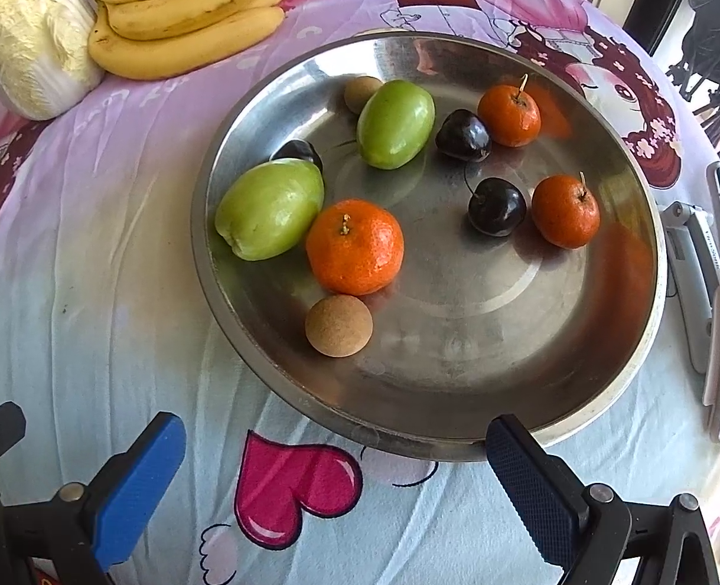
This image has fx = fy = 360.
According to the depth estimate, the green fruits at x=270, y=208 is 14 centimeters from the camera.
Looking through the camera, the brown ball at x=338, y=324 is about 14 centimeters away.
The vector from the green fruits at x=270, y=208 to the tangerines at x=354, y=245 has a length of 4 centimeters.
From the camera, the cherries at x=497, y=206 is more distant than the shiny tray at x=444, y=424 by 3 centimeters.
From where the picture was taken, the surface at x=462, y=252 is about 17 centimeters away.
